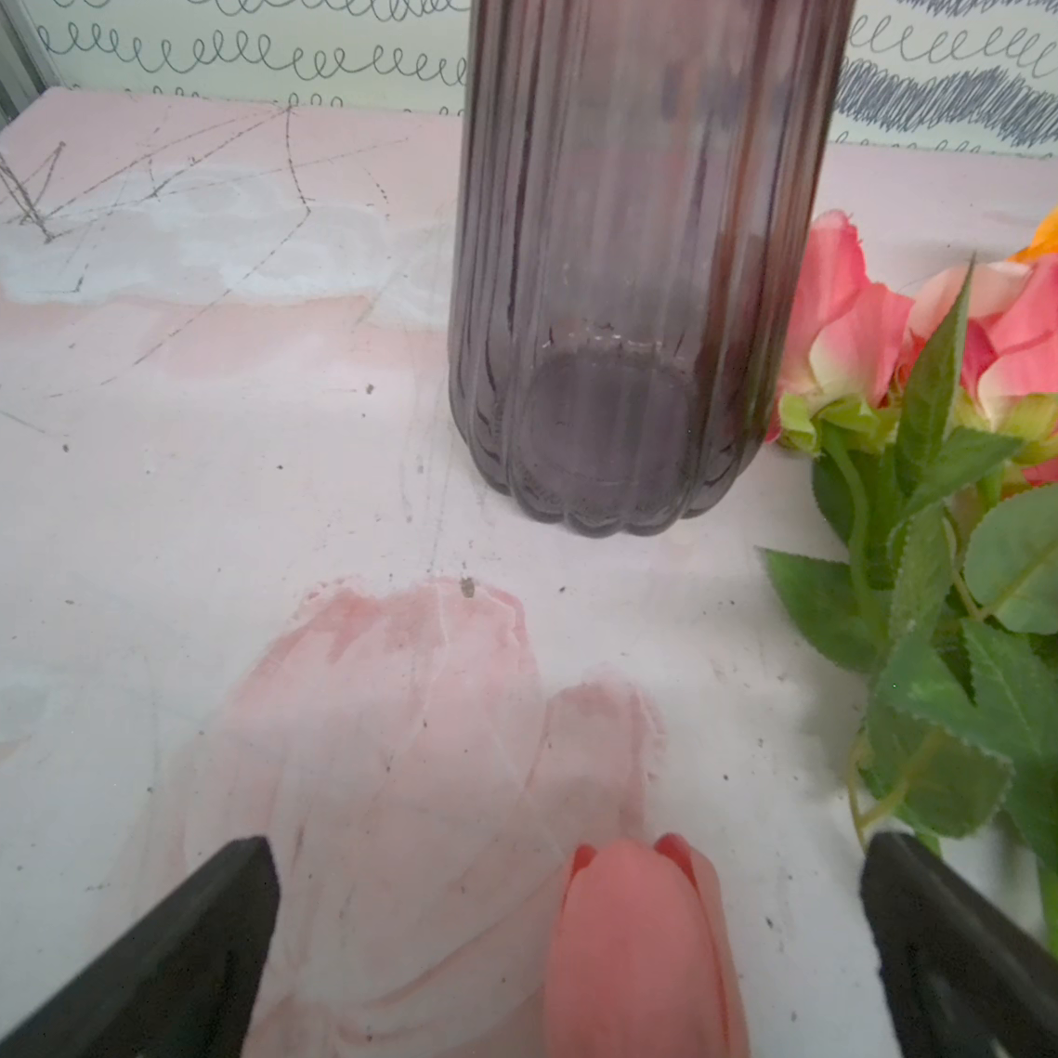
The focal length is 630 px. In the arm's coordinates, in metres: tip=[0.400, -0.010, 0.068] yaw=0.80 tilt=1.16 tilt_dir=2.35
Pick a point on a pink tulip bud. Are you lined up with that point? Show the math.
Pink tulip bud: at (641, 960)
Spot straight below the gripper: (565, 909)
Gap right in the picture ≈ 0.013 m
Gap up in the picture ≈ -0.008 m
Picture right, in the arm's axes = (cos(yaw), sin(yaw)) = (cos(0.80), sin(0.80)) = (0.697, 0.717)
Picture up, in the arm's axes = (-sin(yaw), cos(yaw)) = (-0.717, 0.697)
Move = gap right · picture right + gap up · picture up = 0.013 · (0.697, 0.717) + (-0.008) · (-0.717, 0.697) = (0.015, 0.004) m
Goal = tip + move = (0.400, -0.010) + (0.015, 0.004) = (0.415, -0.006) m
Distance to move = √(0.015² + 0.004²) = 0.016 m
Lined up (within 0.02 m)? 0.016 < 0.02, so yes
